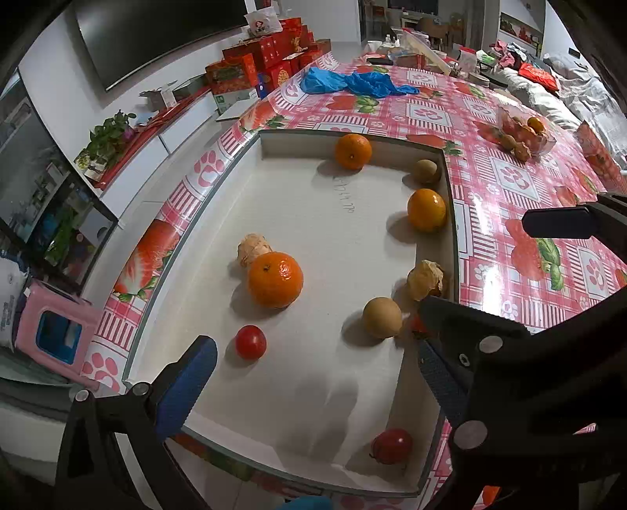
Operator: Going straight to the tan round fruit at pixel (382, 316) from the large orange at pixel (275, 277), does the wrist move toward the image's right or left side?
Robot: Right.
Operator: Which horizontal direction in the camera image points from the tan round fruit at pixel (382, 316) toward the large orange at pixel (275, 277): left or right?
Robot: Left.
